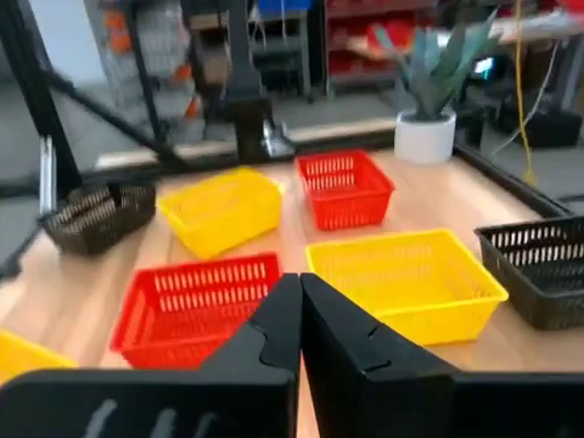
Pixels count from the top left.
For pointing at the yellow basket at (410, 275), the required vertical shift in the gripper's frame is down.
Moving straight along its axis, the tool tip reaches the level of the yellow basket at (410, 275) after 10.5 in.
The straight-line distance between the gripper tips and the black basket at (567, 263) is 16.4 in.
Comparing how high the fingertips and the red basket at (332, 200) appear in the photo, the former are lower.
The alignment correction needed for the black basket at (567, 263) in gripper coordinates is 11.7 in right and 4.9 in down.
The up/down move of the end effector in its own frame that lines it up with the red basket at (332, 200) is 3.8 in down.
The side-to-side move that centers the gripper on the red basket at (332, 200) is 3.1 in right.
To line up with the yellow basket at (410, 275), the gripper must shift right.
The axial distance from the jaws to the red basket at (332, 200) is 15.1 in.
